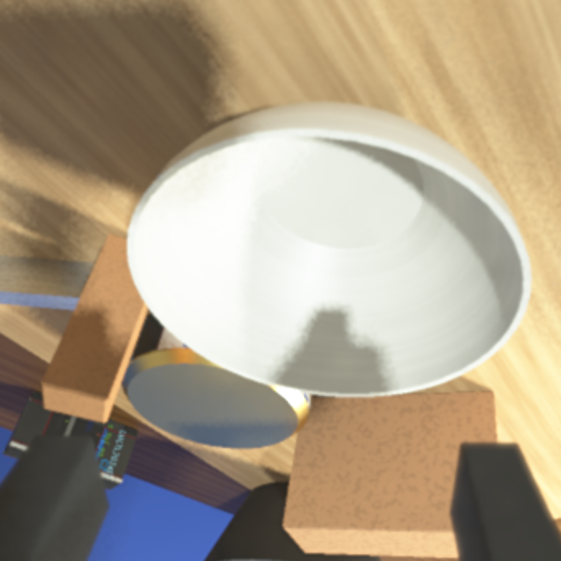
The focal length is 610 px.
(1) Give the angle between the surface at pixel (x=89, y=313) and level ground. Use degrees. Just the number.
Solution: 90
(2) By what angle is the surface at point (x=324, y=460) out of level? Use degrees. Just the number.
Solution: 90
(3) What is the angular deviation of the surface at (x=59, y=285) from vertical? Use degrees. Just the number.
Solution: 0
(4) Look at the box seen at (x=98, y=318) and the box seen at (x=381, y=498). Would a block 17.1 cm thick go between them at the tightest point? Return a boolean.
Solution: false
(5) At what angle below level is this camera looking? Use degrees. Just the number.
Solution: 40
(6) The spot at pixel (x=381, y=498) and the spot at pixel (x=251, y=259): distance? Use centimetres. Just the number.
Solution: 13.3
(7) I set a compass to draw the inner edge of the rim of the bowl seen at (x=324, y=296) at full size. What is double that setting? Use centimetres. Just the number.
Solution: 10.9
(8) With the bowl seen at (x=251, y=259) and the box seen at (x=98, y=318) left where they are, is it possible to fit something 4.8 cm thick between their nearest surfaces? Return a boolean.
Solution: false
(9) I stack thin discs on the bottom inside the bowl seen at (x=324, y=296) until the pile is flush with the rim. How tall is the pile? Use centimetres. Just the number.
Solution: 4.5
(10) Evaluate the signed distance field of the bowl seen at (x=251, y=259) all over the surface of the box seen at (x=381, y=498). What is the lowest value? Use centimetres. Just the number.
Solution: 8.4
